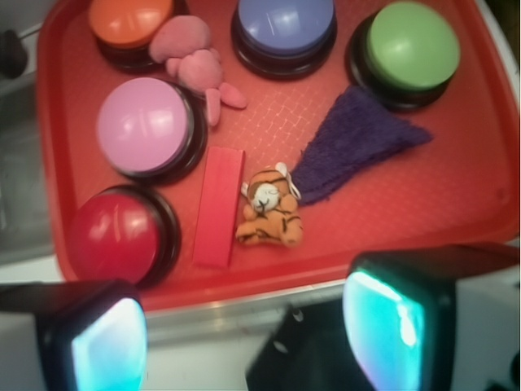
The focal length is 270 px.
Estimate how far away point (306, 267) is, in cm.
20.5
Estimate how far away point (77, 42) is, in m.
0.230
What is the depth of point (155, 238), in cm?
19.1
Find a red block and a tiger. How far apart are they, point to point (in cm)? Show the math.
Red block: at (218, 206), depth ≈ 20.4 cm
Tiger: at (269, 218), depth ≈ 19.1 cm
Offset in the image plane ≈ 3.8 cm
Depth offset = 20.4 - 19.1 = 1.3 cm
Total distance = sqrt(offset in the image plane^2 + depth offset^2) = sqrt(3.8^2 + 1.3^2) = 4.0 cm
